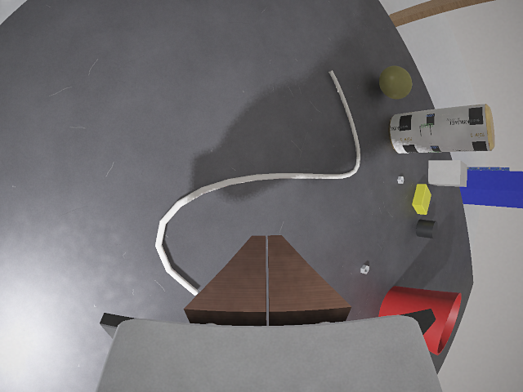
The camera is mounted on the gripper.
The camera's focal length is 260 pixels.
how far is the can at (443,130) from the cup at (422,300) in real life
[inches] About 8.4 inches, straight-line.
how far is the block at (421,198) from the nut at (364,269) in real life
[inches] About 6.2 inches, straight-line.
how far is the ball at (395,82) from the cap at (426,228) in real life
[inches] About 9.1 inches, straight-line.
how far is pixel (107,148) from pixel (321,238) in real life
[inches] About 7.5 inches, straight-line.
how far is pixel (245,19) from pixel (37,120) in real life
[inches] About 6.6 inches, straight-line.
